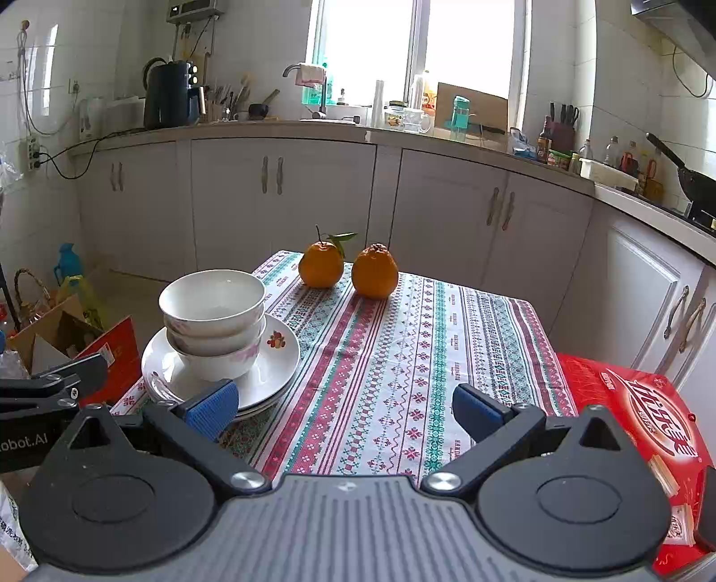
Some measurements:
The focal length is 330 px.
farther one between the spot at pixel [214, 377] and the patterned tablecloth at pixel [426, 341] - The patterned tablecloth at pixel [426, 341]
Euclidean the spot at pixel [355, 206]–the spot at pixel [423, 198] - 24.5 centimetres
